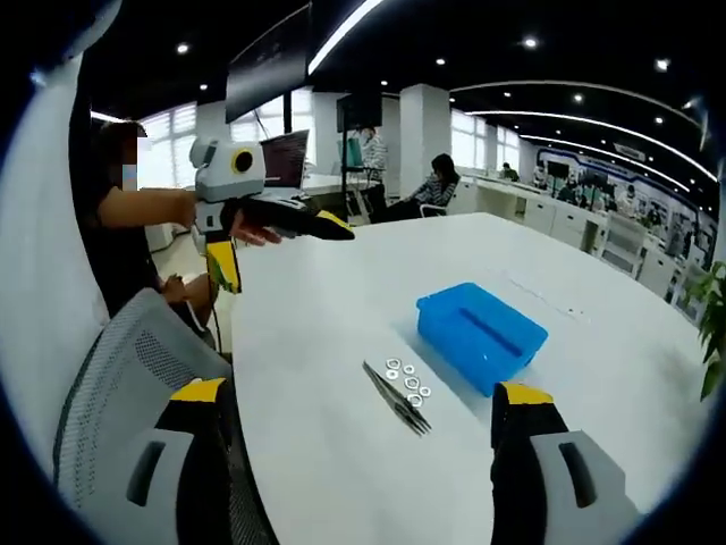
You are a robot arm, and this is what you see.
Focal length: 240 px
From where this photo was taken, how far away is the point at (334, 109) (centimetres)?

Approximately 371.4 centimeters

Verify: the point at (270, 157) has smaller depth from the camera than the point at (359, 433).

No

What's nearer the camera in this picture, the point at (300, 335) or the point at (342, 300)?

The point at (300, 335)

